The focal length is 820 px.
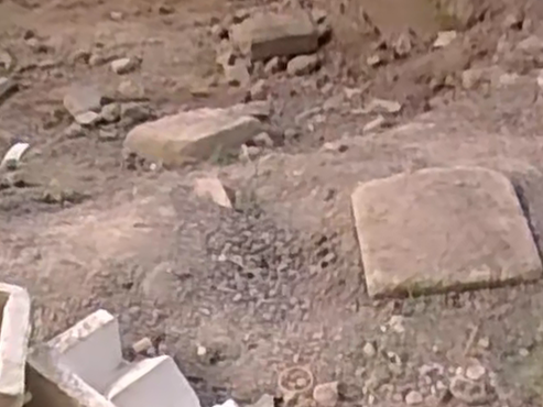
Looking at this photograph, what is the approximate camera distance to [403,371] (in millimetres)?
853

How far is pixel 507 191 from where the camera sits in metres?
1.001

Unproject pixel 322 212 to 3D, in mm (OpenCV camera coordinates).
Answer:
(66, 12, 1067)

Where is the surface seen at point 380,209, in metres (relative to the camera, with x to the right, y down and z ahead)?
(0.133, 0.008, 0.994)

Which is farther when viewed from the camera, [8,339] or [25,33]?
[25,33]

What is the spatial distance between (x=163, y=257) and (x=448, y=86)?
755 mm

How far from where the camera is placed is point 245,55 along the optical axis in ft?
6.128

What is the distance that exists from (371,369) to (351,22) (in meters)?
1.198

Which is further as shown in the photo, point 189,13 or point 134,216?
point 189,13

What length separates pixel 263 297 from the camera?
96.9cm

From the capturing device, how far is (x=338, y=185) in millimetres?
1118

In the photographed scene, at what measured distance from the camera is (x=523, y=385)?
0.829 m

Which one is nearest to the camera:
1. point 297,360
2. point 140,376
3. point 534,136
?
point 140,376

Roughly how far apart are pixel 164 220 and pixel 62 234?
0.134 meters

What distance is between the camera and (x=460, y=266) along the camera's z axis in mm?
917

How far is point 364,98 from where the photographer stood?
5.478ft

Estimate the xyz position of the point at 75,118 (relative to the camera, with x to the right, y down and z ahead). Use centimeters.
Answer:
(-40.5, -17.6, 170.3)

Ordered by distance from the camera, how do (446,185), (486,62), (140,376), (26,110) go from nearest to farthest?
(140,376)
(446,185)
(486,62)
(26,110)

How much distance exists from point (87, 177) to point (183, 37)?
2.215ft

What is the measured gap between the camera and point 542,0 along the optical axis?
158.0cm

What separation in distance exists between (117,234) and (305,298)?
26.5 cm

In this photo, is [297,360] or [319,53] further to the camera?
[319,53]

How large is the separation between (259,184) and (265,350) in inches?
14.54
